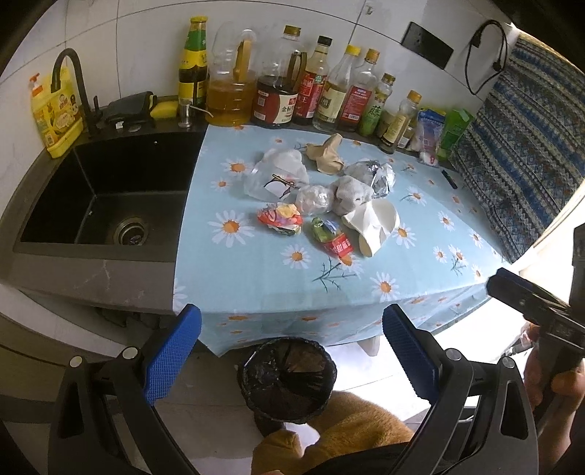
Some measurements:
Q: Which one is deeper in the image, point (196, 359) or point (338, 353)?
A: point (338, 353)
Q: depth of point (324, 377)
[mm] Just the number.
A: 545
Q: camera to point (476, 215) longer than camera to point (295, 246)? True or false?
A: true
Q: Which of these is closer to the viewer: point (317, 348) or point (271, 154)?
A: point (271, 154)
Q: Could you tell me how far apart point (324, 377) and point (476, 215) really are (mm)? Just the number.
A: 685
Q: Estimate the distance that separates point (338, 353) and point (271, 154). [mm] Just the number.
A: 1063
